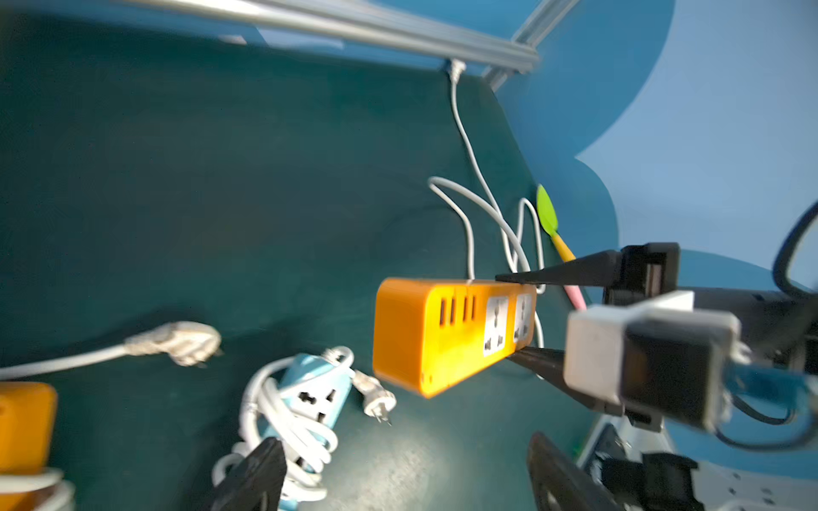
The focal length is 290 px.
Prompt: Leaving out the nearer of the bare orange power strip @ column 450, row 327 and the plug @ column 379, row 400 to the camera, is the bare orange power strip the one left?
[A] yes
[B] no
Response: B

Prompt: If a depth map placed the plug at the distance where the bare orange power strip really is, would the mapped distance for the plug be too low or too high?
[A] too low
[B] too high
Response: A

